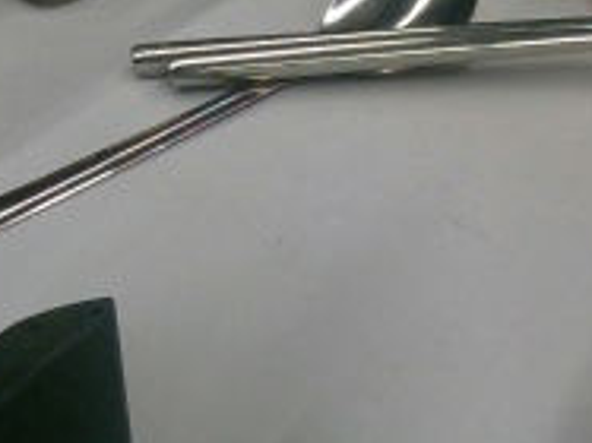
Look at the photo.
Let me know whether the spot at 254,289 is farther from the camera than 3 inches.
Yes
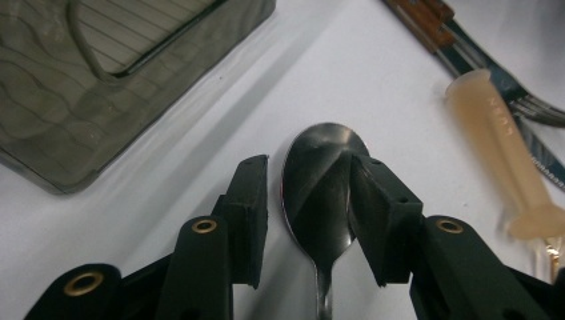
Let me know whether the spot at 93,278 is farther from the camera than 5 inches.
No
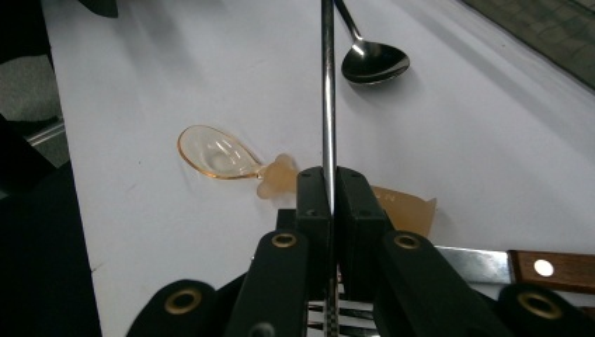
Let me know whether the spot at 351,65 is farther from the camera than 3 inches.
Yes
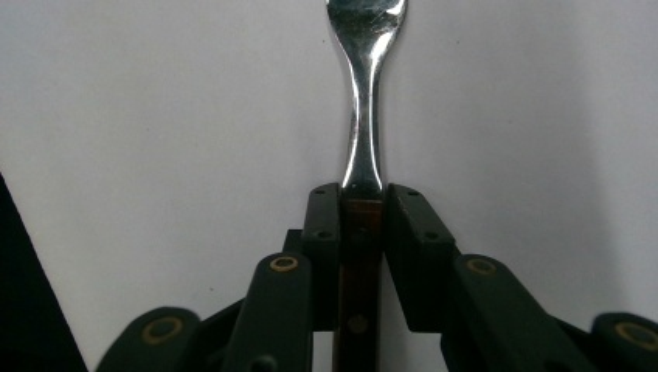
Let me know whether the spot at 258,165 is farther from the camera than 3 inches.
Yes
